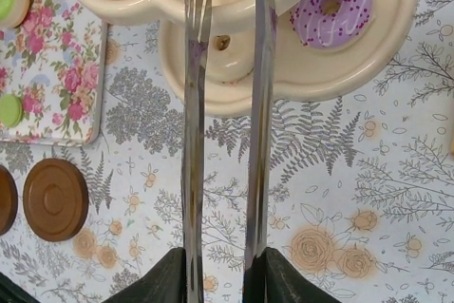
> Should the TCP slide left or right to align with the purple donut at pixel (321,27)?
Right.
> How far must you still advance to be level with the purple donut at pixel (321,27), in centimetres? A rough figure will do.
Approx. 23 cm.
